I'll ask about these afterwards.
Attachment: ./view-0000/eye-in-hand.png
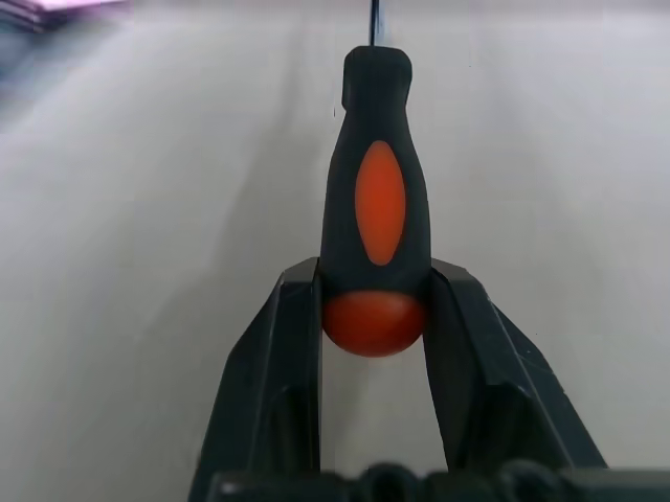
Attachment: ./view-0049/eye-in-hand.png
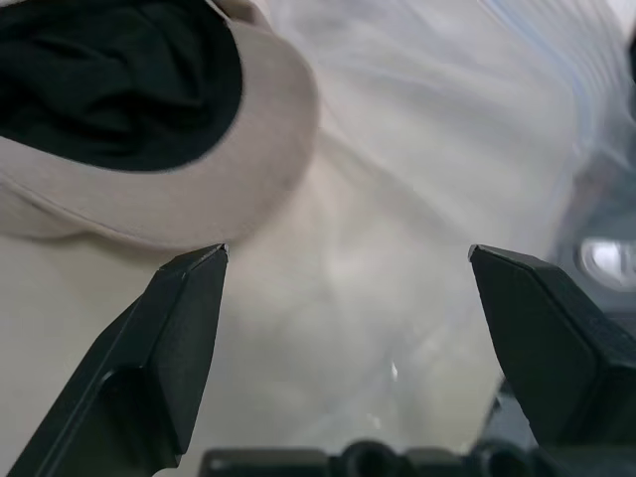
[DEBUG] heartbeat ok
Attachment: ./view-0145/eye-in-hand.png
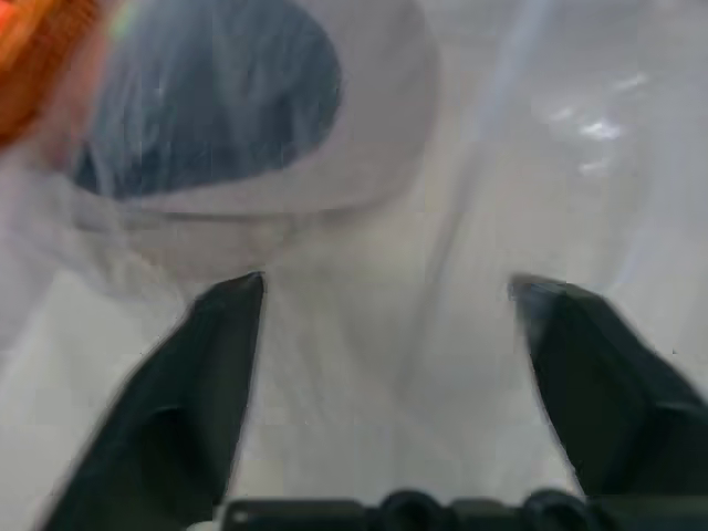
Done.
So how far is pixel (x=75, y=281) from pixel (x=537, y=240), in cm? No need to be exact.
24 centimetres
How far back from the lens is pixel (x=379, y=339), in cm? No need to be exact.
18 centimetres
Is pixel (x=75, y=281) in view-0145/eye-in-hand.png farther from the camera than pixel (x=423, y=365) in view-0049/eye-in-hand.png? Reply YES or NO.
YES
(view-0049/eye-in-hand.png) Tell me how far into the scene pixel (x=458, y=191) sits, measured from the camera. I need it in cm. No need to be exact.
22 centimetres
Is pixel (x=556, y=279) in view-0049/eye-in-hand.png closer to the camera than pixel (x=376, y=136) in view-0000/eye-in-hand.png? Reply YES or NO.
YES
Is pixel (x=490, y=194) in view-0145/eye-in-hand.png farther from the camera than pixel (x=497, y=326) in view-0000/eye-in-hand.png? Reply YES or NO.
YES
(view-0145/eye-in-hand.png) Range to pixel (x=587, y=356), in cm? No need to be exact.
7 centimetres
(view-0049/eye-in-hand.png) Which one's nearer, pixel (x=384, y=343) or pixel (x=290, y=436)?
pixel (x=290, y=436)
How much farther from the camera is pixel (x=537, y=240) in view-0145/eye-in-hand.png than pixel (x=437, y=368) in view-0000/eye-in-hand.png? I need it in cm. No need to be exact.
9 centimetres
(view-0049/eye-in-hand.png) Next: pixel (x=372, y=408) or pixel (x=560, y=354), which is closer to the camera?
pixel (x=560, y=354)
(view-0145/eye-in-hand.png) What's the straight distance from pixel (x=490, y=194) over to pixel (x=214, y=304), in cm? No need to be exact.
14 centimetres
